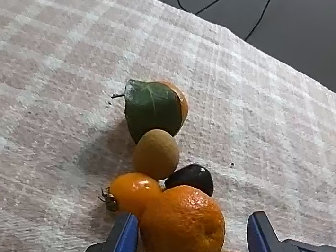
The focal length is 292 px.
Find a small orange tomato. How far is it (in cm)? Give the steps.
Location: (134, 192)
Endpoints: (115, 210), (147, 175)
Size in the image = √((147 - 115)² + (210 - 175)²) = 47 px
Real size ≈ 2.3 cm
Distance from the camera = focal length × real size / size in the image = 292 × 2.3 / 47 = 14.3 cm
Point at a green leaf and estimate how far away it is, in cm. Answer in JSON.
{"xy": [153, 110], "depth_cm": 15.4}
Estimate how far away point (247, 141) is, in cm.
22.1
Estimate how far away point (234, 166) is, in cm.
19.9
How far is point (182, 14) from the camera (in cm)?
30.9
